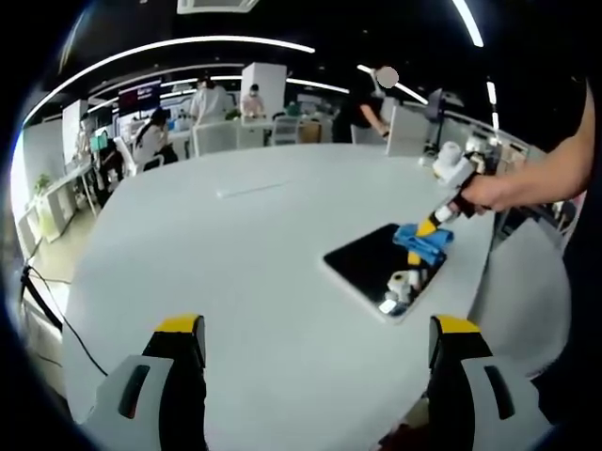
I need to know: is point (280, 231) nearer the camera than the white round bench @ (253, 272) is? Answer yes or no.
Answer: no
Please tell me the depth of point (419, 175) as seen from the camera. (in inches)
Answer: Depth: 37 in.
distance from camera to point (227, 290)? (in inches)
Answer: That's 10 in.
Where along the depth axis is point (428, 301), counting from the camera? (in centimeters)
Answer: Somewhere near 26 cm.
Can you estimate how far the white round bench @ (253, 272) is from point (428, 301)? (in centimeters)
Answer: About 28 cm apart.
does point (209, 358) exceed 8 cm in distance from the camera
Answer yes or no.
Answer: yes
